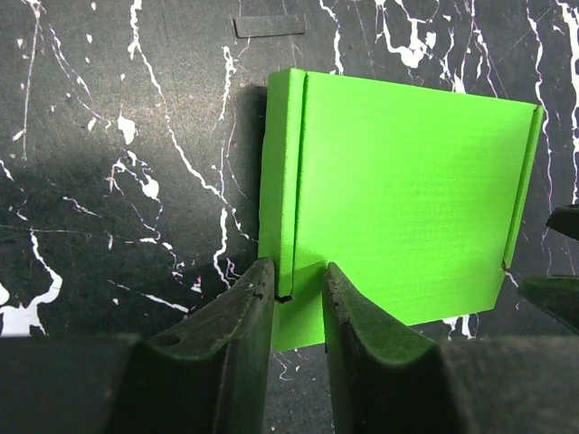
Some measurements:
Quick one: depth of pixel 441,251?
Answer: 172 mm
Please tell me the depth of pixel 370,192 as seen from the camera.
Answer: 150 mm
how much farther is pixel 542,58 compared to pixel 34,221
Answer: 91 mm
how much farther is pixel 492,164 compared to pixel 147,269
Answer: 25 mm
